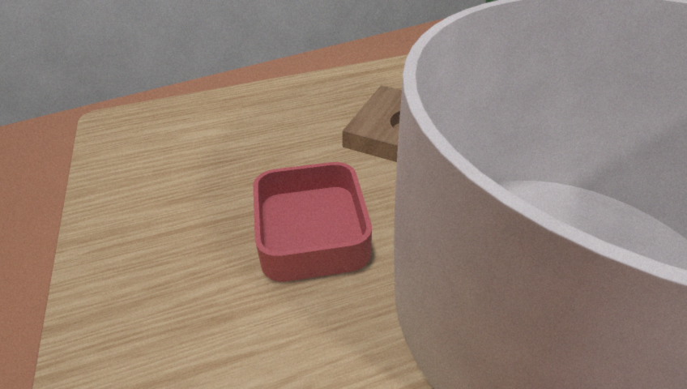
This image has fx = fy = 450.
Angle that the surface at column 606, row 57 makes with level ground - 90°
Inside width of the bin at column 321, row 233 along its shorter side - 5 cm
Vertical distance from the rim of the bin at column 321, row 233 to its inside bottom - 2 cm
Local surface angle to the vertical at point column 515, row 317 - 1°
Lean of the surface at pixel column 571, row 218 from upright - 90°
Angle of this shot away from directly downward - 47°
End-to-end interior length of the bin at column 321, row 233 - 6 cm
